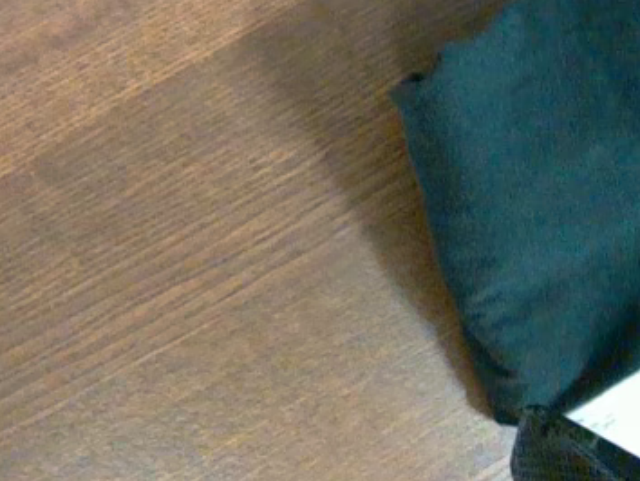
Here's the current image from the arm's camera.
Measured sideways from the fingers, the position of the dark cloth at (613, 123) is 15.8 cm right.
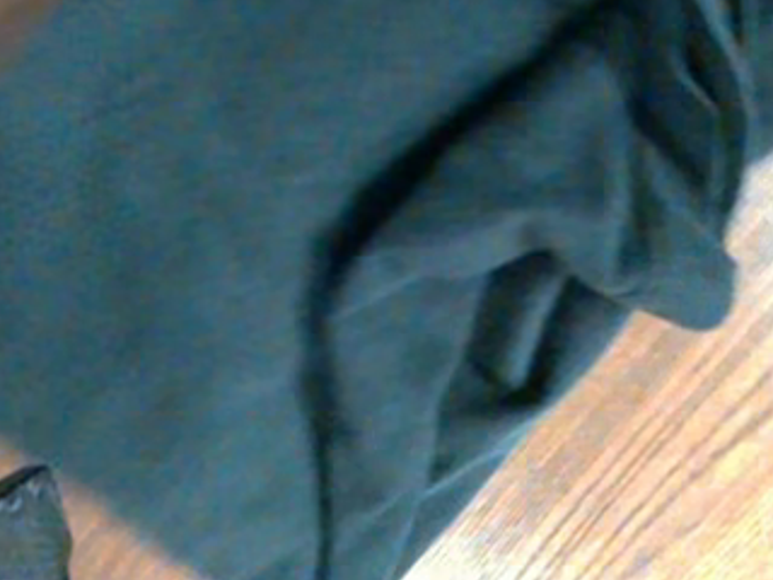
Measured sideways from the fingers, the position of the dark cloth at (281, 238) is 3.9 cm left.
